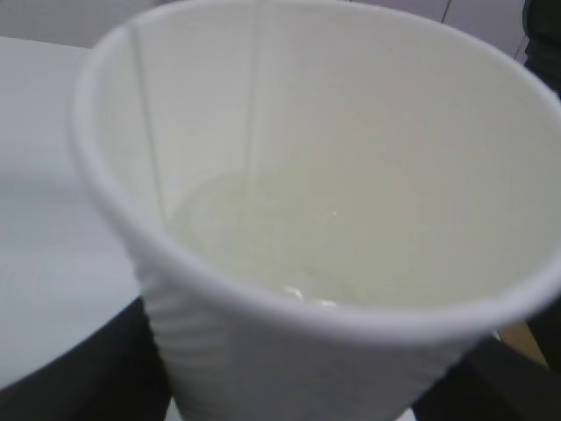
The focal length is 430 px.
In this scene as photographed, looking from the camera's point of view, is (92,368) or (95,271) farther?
(95,271)

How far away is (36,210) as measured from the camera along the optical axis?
0.906ft

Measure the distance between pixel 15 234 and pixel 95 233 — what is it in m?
0.043

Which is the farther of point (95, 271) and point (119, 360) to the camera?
point (95, 271)

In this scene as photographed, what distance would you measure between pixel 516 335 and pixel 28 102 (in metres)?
0.418

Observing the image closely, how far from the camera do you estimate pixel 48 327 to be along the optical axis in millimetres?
208

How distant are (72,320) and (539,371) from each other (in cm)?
20.6

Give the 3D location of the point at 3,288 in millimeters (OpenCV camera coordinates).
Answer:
(-141, 47, 222)

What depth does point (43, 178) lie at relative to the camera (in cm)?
30.3

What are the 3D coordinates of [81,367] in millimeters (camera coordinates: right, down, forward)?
(-33, 28, 71)

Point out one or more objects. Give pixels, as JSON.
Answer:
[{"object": "cup", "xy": [307, 350]}]

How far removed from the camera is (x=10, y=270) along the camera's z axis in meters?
0.232

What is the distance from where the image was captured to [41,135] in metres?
0.348

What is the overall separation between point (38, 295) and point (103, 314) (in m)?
0.036

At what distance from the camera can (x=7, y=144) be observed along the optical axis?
32.9 centimetres

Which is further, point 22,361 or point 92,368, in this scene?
point 22,361

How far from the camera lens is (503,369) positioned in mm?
71

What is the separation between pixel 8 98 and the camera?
0.386 metres
